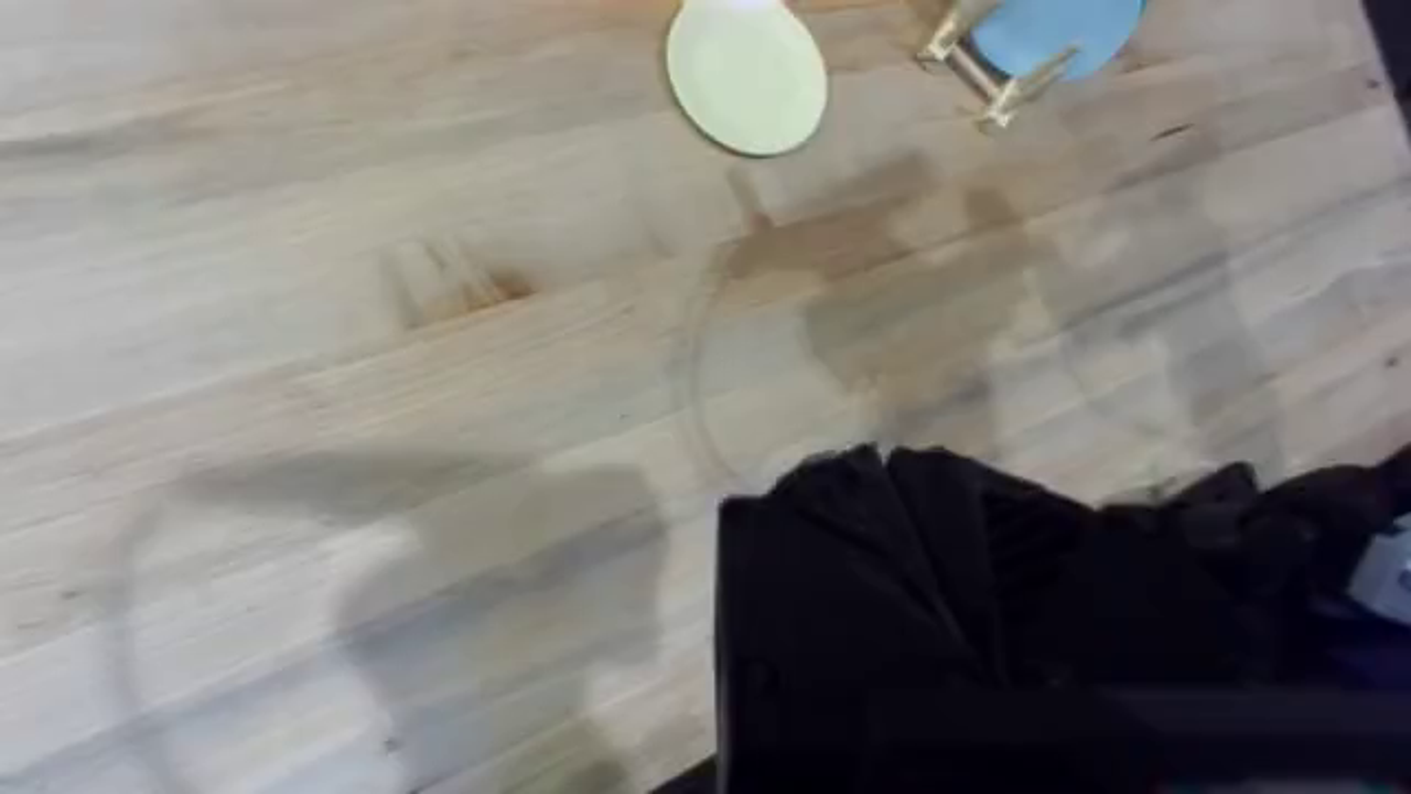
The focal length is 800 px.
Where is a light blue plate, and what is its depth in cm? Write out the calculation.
Position in the image: (1021, 40)
Endpoints: (973, 39), (1125, 39)
Apparent size = 1125 − 973 = 152 px
Actual size ≈ 10.3 cm
Distance from the camera = focal length × actual size ÷ apparent size = 800 × 10.3 ÷ 152 = 54.2 cm
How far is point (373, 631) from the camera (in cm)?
40.8
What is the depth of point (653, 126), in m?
0.504
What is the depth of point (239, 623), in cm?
38.7
